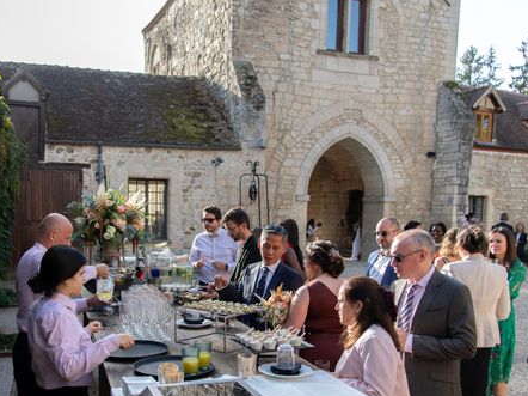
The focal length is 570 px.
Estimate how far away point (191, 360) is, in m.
2.89
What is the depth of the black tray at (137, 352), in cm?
339.1
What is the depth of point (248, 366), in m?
2.89
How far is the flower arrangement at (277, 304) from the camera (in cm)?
362.3
